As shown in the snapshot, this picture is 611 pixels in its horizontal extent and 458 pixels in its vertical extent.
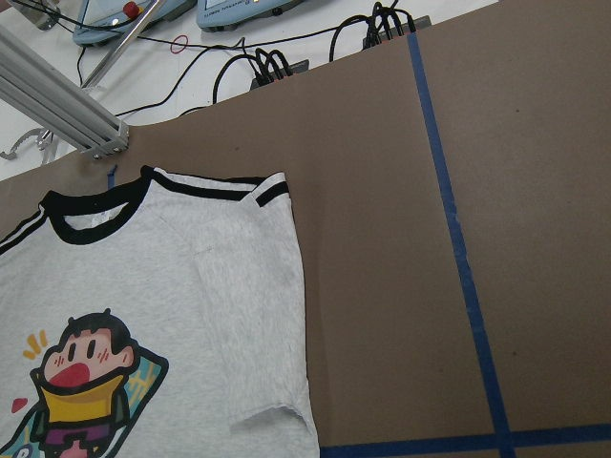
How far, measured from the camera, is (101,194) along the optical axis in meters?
0.569

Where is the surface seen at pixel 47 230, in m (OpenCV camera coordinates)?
(-0.341, 0.004, 0.580)

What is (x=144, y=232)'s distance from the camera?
1.692 ft

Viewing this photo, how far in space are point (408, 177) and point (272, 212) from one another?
0.440ft

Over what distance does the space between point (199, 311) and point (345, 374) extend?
16.5 centimetres

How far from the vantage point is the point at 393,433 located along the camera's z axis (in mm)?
338

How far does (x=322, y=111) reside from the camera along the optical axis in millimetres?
489

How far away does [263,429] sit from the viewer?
1.225ft

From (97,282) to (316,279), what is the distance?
0.890ft

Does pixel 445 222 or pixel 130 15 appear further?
pixel 130 15

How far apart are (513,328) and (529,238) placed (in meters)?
0.075

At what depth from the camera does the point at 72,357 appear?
484mm

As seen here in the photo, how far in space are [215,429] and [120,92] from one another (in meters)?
0.670

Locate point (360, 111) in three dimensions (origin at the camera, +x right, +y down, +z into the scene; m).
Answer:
(0.057, -0.124, 0.470)

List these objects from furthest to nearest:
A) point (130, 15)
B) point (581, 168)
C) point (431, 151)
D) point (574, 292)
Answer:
point (130, 15), point (431, 151), point (581, 168), point (574, 292)

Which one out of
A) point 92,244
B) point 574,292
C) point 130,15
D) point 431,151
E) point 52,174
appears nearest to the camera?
point 574,292

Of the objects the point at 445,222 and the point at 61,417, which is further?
the point at 61,417

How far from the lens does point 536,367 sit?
0.320 meters

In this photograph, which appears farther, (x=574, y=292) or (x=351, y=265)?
(x=351, y=265)

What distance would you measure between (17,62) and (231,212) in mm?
263

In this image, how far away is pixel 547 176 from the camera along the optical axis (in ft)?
1.214

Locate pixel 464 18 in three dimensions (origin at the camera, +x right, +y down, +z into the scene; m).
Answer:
(0.166, -0.221, 0.465)

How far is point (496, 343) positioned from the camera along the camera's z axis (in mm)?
336
